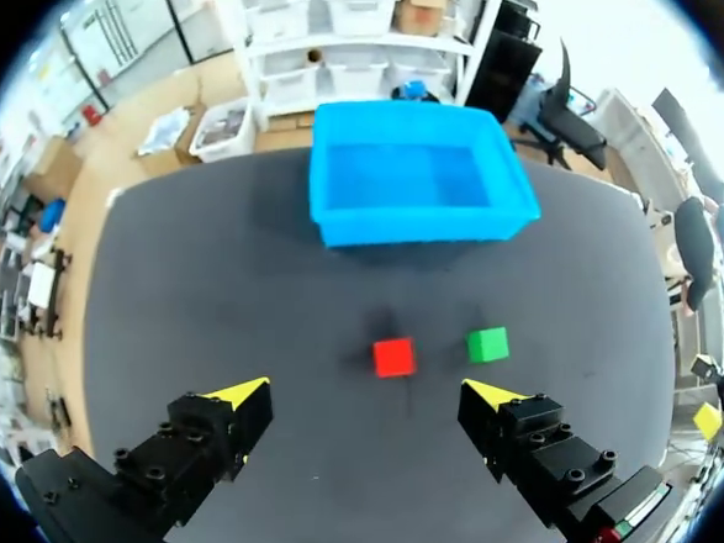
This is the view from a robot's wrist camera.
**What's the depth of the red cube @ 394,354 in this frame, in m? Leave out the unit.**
0.214

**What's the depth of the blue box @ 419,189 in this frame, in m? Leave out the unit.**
0.304

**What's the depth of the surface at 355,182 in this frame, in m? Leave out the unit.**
0.304

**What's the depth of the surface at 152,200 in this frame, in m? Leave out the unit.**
0.288

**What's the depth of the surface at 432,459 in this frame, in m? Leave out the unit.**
0.206

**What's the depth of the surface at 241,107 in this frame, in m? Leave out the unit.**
1.179

